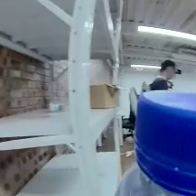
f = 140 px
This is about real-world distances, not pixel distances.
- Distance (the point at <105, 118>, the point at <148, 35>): 382 cm
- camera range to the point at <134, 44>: 457 cm
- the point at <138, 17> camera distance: 306 cm
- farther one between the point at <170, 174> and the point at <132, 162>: the point at <132, 162>
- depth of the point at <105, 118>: 55 cm
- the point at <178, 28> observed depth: 304 cm
